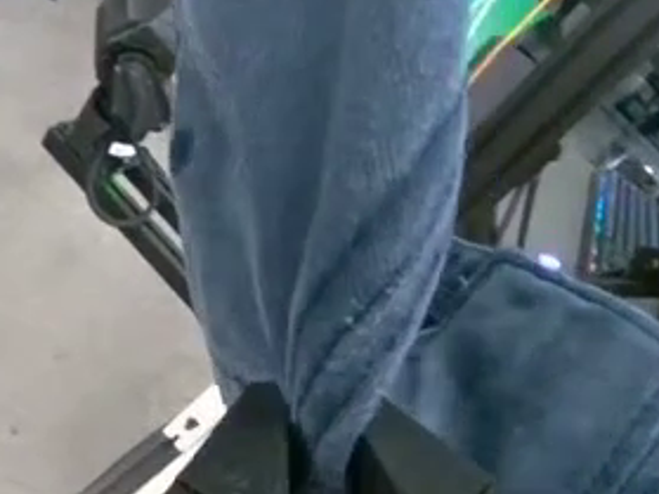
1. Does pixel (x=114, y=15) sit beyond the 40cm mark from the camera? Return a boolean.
true
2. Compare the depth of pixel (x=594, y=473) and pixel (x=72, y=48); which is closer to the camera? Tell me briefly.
In the comparison between pixel (x=594, y=473) and pixel (x=72, y=48), the closer to the camera is pixel (x=594, y=473).
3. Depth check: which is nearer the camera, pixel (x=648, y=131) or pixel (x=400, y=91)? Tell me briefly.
Depth-wise, of pixel (x=648, y=131) and pixel (x=400, y=91), the nearer is pixel (x=400, y=91).
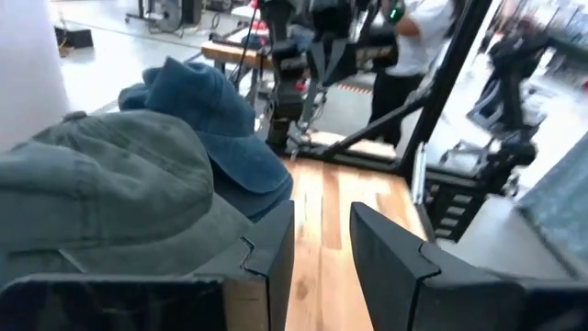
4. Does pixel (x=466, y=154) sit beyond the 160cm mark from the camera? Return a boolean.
true
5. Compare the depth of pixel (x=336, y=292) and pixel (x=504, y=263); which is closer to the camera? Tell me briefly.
In the comparison between pixel (x=336, y=292) and pixel (x=504, y=263), the closer to the camera is pixel (x=336, y=292).
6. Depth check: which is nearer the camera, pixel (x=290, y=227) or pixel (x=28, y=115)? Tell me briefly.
Depth-wise, of pixel (x=290, y=227) and pixel (x=28, y=115), the nearer is pixel (x=290, y=227).
